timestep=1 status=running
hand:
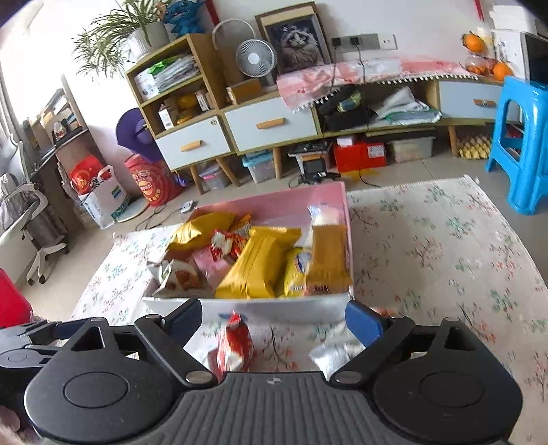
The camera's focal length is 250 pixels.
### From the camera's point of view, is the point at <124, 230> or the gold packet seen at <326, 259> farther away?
the point at <124, 230>

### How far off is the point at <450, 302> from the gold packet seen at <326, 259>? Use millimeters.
143 millimetres

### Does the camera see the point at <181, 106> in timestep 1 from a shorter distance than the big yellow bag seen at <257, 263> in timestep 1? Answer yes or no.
No

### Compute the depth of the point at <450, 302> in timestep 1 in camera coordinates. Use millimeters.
Depth: 213 millimetres.

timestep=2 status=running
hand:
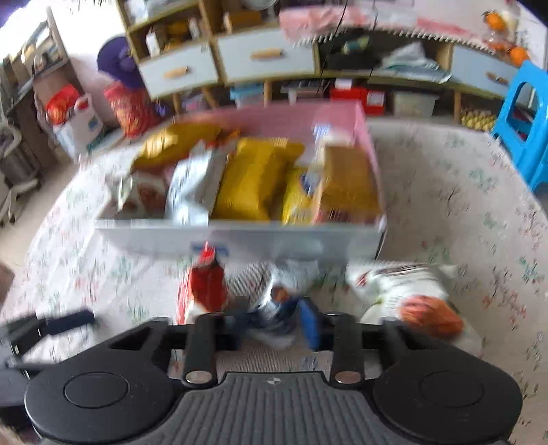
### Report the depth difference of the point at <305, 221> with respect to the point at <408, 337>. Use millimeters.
Looks like 112 millimetres.

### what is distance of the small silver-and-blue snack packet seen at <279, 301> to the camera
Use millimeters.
The depth is 132 millimetres.

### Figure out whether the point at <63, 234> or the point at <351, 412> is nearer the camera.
Pretty sure it's the point at <351, 412>.

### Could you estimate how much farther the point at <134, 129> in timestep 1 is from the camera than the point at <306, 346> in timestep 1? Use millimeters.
Depth difference is 894 millimetres.

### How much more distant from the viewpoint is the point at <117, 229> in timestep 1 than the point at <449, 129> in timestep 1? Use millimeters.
577 millimetres behind.

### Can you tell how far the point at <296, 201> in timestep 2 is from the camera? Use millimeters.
Estimated at 200 millimetres.

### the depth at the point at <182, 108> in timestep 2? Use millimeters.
It's about 1079 millimetres away.

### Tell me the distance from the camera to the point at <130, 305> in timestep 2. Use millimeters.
About 201 millimetres from the camera.

